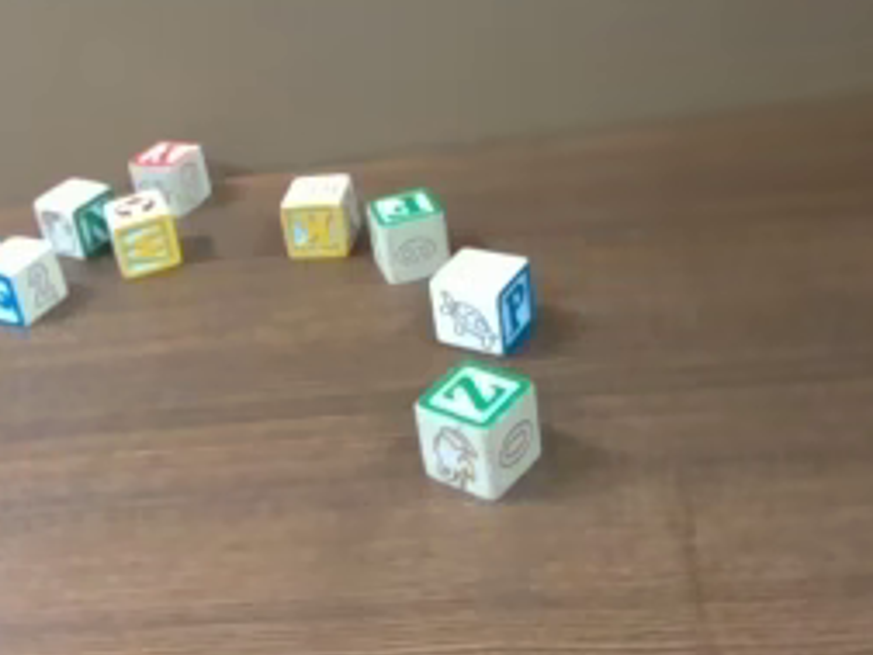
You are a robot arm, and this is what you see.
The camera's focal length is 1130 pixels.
Jaw opening for the baseball cube @ column 476, row 407?
around 1.5 inches

Estimate the camera's range to the whitish cube @ column 483, row 285.
around 17.2 inches

